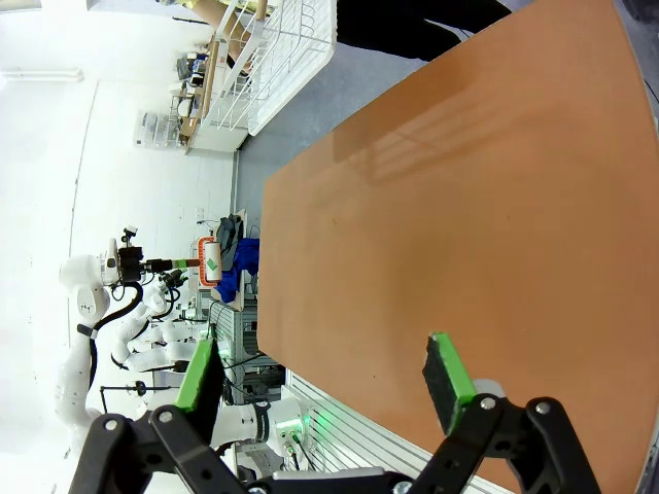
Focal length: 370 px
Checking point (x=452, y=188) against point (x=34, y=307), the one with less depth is point (x=452, y=188).
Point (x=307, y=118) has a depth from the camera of 289.3 cm.
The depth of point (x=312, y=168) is 102.3 cm.
